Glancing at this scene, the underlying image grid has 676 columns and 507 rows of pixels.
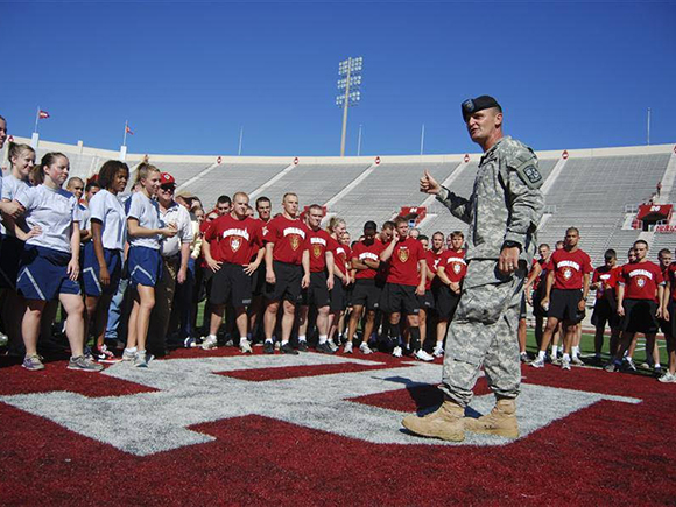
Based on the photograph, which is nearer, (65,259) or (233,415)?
(233,415)

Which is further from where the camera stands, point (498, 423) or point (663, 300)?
point (663, 300)

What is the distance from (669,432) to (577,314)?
4.60 meters

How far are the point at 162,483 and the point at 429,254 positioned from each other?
7855 mm

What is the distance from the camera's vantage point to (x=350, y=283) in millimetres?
8952

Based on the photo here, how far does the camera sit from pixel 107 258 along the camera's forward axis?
16.9ft

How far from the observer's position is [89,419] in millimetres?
3028

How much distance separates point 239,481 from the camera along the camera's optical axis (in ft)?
7.49

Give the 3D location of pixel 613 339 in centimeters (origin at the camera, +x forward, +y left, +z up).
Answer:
(945, -487, -152)

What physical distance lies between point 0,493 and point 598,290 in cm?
1079

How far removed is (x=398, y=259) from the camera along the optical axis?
8098mm

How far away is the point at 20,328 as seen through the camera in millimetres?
5135

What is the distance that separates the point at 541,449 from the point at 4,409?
3.13m

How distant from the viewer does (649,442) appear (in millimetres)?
3514

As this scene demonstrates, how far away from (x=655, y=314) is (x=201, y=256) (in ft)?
22.5

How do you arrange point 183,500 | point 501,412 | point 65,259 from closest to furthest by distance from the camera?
point 183,500, point 501,412, point 65,259

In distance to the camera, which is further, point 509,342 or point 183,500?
point 509,342

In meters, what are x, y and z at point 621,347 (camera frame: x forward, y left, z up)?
(8.20, -4.35, -1.45)

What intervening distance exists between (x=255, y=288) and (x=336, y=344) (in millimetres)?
1795

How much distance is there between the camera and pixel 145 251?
512cm

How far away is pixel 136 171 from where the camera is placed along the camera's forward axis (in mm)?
5408

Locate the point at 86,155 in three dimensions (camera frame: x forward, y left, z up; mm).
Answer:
(47788, 22317, 8702)

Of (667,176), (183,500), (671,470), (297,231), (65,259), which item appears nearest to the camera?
(183,500)
